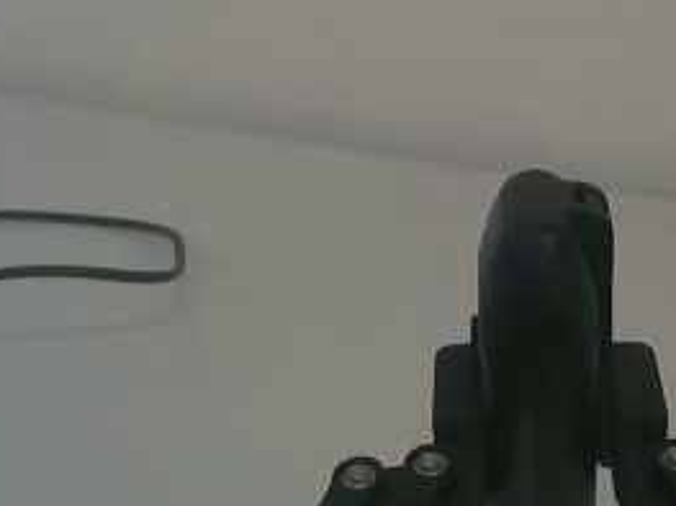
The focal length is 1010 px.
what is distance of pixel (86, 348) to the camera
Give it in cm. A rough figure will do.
48

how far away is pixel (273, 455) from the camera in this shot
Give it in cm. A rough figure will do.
41

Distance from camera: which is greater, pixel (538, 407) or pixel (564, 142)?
pixel (564, 142)

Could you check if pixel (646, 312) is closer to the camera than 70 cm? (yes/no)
Yes.

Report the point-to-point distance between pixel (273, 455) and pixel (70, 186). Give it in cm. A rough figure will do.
26

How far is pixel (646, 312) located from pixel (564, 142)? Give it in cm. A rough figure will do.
17

